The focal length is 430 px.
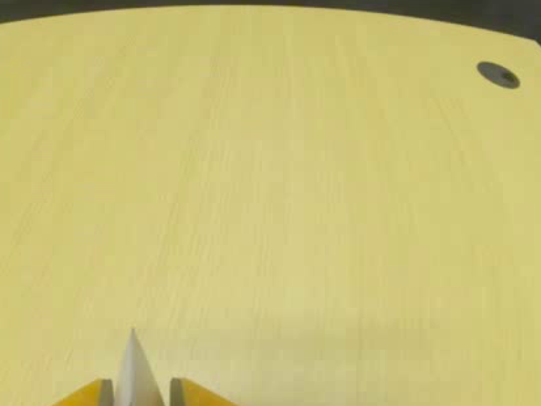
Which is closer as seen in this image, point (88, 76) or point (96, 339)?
point (96, 339)

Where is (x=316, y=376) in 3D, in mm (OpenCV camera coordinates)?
(28, 96, 194)

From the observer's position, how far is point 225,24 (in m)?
0.450

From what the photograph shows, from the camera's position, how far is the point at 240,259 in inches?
9.48

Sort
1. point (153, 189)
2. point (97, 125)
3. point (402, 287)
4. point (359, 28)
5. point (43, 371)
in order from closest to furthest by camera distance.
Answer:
point (43, 371), point (402, 287), point (153, 189), point (97, 125), point (359, 28)

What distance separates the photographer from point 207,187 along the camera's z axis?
279 millimetres

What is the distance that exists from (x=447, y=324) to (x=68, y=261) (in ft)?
0.751

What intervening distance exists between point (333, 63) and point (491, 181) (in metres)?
0.198

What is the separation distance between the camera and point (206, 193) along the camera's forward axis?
27.6cm

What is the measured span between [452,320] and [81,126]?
0.320 m

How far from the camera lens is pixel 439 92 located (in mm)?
368

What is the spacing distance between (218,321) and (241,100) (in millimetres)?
215

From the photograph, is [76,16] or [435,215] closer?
[435,215]

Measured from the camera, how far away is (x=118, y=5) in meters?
0.626

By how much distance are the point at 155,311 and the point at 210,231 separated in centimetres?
6.6

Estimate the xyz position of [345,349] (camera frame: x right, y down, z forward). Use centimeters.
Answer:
(4.3, 8.3, 20.5)

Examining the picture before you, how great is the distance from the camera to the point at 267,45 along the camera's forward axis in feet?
1.359

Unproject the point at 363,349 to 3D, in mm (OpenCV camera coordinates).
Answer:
(53, 83, 205)

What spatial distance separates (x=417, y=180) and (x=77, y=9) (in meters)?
0.663

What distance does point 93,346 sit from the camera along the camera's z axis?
7.74 inches

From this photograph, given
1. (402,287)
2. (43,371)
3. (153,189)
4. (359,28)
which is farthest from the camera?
(359,28)

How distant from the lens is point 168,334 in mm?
205

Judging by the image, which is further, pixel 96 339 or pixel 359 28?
pixel 359 28
